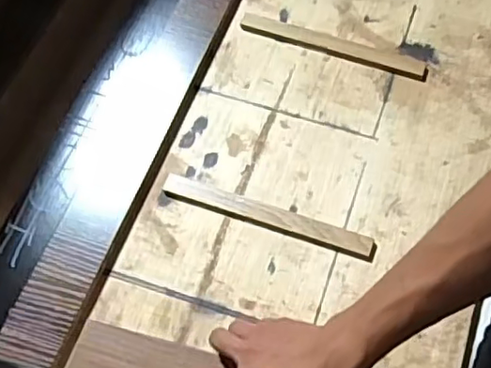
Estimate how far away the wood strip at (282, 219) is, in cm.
66.4
